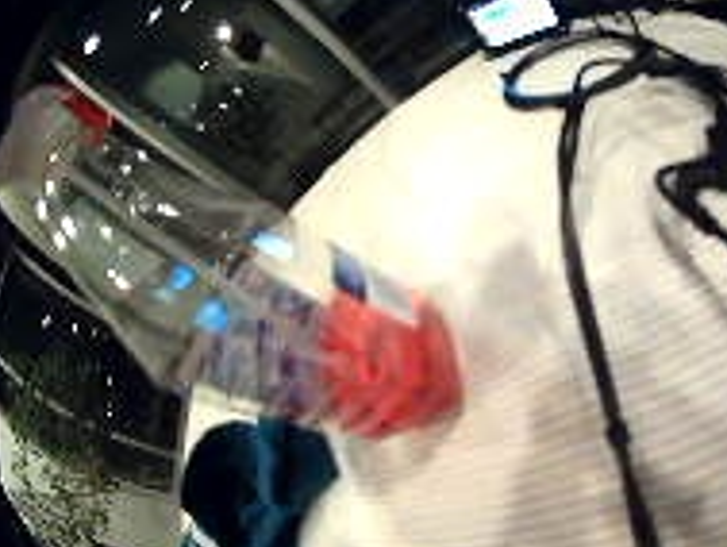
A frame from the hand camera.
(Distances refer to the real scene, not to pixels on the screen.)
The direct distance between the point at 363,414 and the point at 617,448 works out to 10.5 centimetres.
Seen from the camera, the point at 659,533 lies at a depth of 4.8 centimetres.
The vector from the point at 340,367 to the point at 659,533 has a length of 14.0 centimetres.
